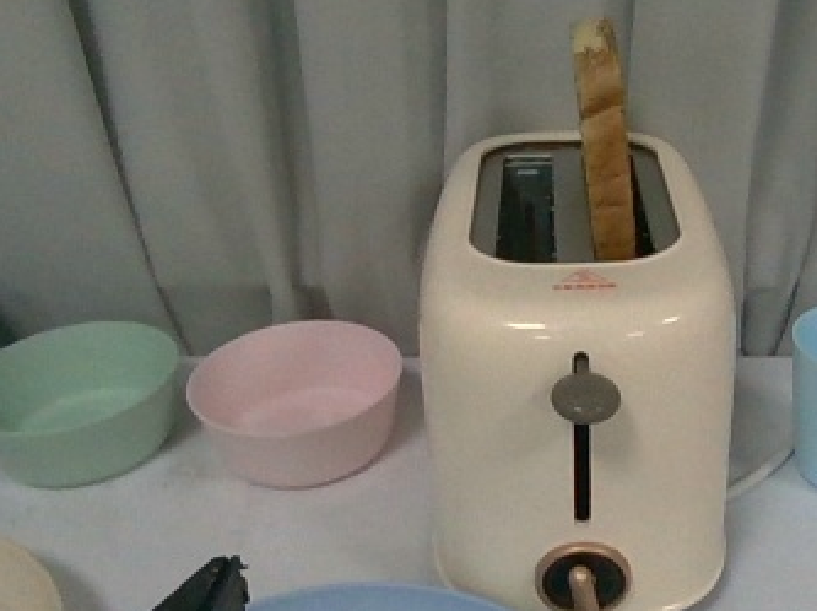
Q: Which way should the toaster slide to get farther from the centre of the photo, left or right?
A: right
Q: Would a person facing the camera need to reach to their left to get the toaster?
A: yes
